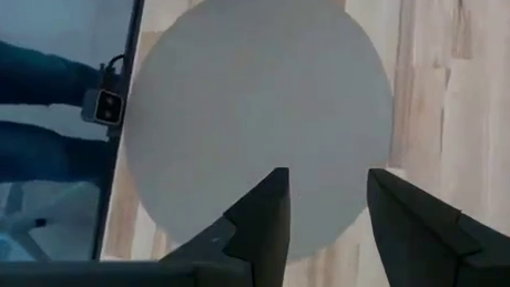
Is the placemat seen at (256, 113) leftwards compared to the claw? yes
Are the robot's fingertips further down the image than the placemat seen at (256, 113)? yes
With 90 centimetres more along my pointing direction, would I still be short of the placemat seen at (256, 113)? no
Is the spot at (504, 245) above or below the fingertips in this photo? below
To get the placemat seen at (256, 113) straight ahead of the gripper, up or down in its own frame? down
